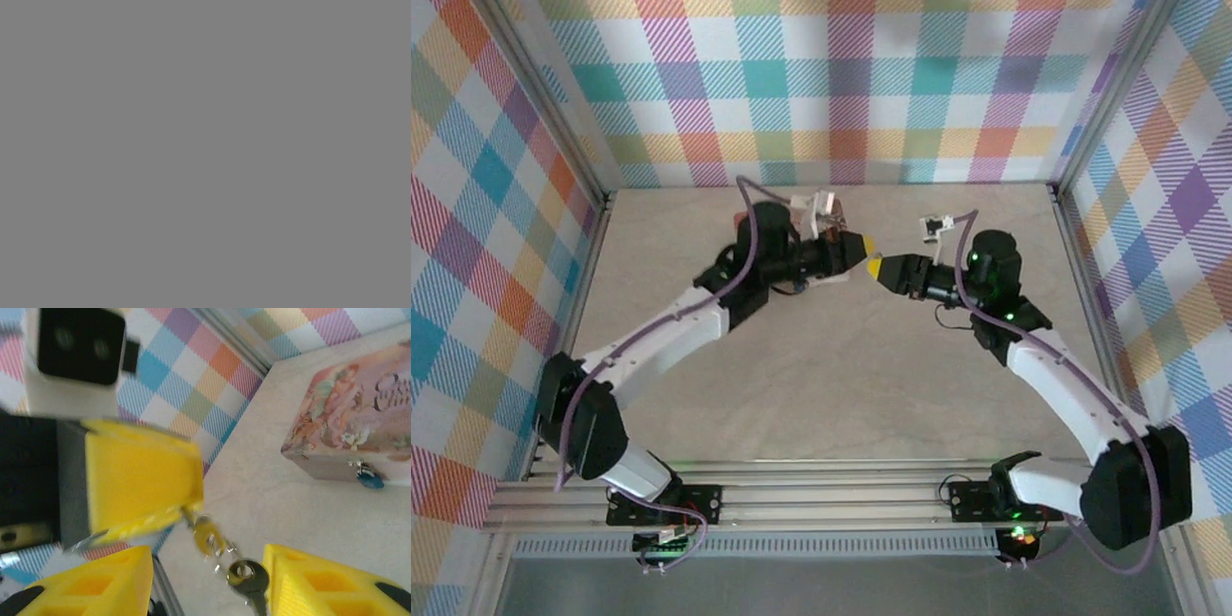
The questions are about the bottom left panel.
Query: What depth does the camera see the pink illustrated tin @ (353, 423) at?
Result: 33.2 cm.
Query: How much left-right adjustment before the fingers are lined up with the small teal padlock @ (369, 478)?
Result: Right: 21.4 cm.
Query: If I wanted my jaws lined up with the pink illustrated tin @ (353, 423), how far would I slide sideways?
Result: Right: 19.8 cm.
